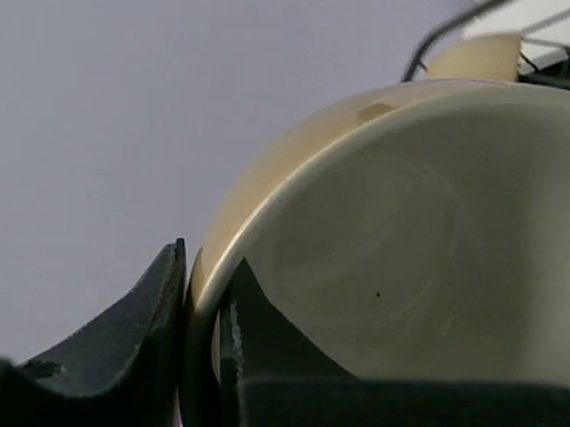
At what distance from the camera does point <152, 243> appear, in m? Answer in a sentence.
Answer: In this image, the depth of point <152, 243> is roughly 0.630 m.
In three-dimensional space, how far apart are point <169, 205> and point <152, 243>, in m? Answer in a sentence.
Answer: The direct distance between point <169, 205> and point <152, 243> works out to 0.045 m.
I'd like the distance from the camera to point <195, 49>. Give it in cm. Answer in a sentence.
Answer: The range from the camera to point <195, 49> is 66.8 cm.
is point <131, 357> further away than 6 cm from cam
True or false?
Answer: True
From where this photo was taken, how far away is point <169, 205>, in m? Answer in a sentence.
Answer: The camera sees point <169, 205> at a depth of 0.641 m.
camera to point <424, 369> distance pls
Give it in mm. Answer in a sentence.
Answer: Relative to the camera, point <424, 369> sits at a depth of 181 mm.
